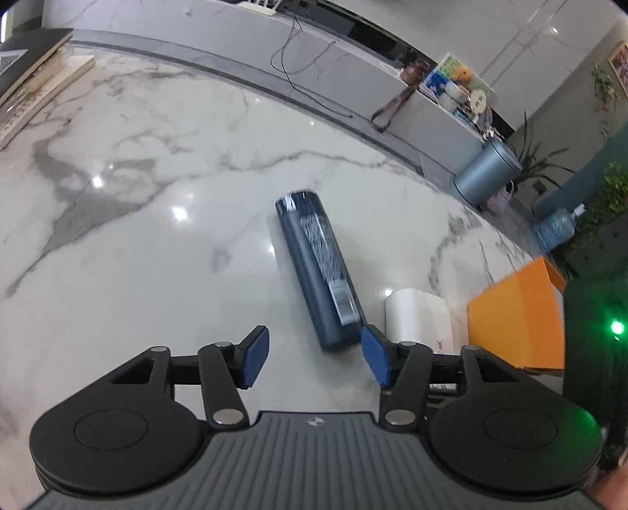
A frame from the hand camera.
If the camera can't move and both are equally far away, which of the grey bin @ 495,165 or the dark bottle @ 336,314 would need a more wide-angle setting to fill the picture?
The grey bin

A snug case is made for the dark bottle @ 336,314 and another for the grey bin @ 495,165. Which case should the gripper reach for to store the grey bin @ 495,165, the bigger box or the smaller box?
The bigger box

